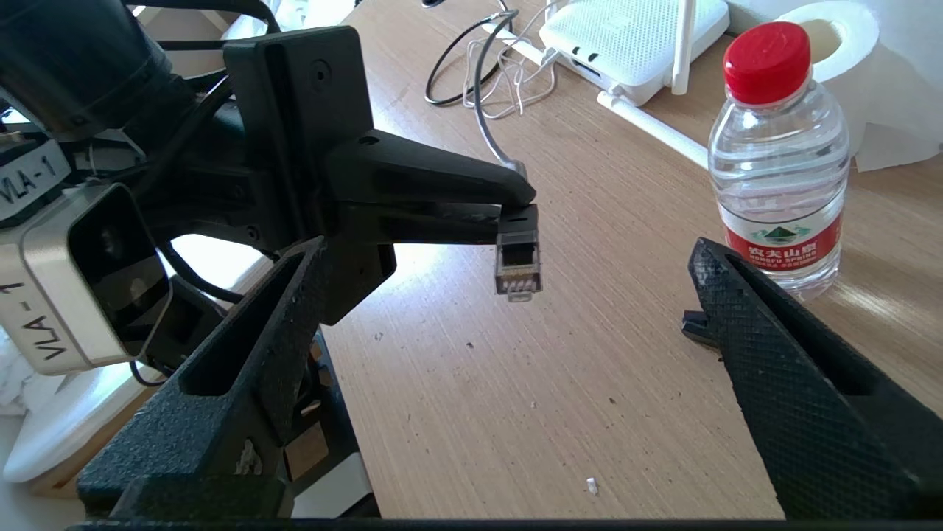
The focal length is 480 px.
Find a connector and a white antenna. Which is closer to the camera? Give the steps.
Connector: pixel (512, 229), depth ≈ 14.9 cm
White antenna: pixel (682, 46), depth ≈ 41.7 cm
Comparison: 14.9 < 41.7
Answer: connector
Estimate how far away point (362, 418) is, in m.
0.498
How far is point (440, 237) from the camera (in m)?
0.175
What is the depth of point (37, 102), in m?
0.177
